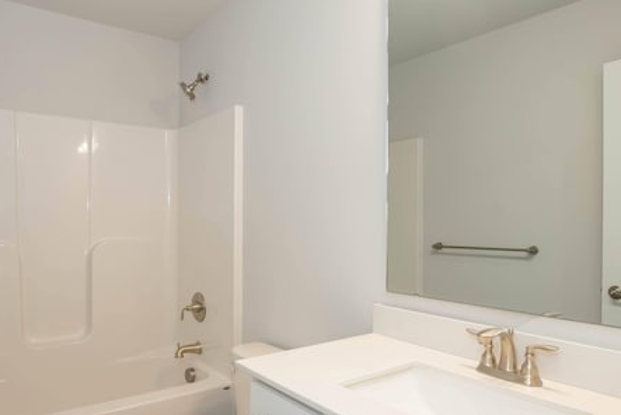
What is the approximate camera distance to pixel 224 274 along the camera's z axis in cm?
216

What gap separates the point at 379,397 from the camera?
3.37 ft

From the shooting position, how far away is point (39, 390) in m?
2.10

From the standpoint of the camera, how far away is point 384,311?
138 cm

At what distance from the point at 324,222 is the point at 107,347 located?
1.61 metres

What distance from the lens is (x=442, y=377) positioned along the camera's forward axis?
3.56 feet

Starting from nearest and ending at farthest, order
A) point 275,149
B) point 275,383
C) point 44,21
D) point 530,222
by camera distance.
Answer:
point 275,383
point 530,222
point 275,149
point 44,21

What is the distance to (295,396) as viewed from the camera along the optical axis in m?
0.89

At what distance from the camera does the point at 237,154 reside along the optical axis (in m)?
2.11

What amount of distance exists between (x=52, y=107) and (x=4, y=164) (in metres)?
0.42

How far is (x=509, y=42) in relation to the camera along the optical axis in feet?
4.08

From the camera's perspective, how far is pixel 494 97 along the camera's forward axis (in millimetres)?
1253

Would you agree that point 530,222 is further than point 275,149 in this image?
No

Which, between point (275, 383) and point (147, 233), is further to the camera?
point (147, 233)

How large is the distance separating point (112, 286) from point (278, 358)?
5.61ft

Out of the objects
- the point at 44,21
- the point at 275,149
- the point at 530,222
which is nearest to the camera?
the point at 530,222

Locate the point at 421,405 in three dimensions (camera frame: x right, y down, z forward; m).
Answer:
(0.28, 0.51, 1.08)

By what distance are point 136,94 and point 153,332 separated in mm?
1494

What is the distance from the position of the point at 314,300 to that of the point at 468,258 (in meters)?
0.64

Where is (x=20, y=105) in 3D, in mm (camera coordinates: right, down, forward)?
(-1574, -547, 2206)

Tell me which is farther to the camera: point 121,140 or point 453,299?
point 121,140

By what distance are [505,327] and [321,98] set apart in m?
1.02

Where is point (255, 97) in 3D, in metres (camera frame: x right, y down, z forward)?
(-0.27, -0.51, 2.04)
